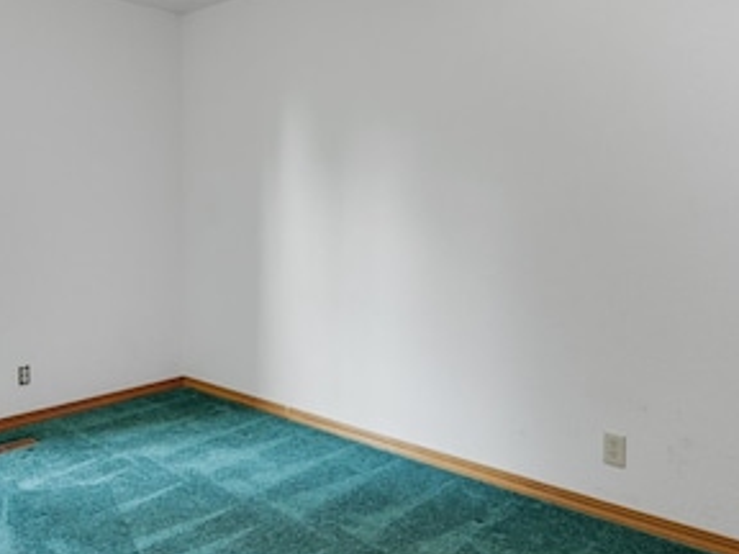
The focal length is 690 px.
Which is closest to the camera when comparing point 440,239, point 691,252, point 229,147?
point 691,252

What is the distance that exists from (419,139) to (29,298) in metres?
2.34

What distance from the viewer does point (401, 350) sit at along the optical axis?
3.67 metres

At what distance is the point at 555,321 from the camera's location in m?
3.22

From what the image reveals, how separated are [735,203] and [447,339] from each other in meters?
1.28

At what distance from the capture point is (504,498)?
3248 mm

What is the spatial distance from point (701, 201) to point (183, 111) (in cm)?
309

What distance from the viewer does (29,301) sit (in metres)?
3.69

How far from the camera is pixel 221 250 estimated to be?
440 centimetres

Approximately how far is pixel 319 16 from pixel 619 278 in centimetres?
208

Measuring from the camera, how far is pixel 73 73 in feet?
12.5

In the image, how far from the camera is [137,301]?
4.34 metres

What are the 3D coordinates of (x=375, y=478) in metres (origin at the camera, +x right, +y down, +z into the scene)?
(-0.01, 0.92, 3.36)

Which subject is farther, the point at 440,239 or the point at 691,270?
the point at 440,239

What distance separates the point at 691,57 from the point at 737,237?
2.25 ft

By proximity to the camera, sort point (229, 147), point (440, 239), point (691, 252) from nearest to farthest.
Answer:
point (691, 252)
point (440, 239)
point (229, 147)

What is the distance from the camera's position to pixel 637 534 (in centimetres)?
302

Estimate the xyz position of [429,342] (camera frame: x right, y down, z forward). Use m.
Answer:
(0.26, 0.31, 3.57)

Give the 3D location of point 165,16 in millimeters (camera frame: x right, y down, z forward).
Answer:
(-1380, -1774, 4388)

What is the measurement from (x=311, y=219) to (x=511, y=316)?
125 cm

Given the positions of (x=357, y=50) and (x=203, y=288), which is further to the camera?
(x=203, y=288)

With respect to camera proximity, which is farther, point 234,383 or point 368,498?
point 234,383

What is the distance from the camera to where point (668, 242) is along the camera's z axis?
117 inches
